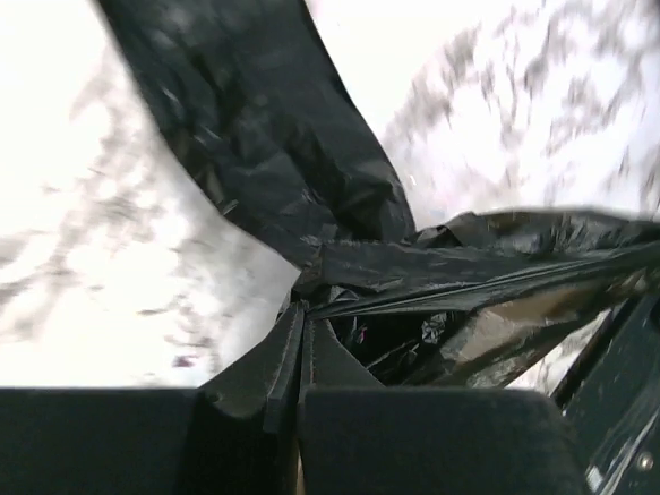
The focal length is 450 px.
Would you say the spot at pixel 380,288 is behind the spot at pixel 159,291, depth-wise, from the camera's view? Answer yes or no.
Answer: No
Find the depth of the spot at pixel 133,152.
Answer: ~25.1 centimeters
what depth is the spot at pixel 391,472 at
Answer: ~2.9 centimeters
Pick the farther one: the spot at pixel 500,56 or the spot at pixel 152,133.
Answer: The spot at pixel 500,56
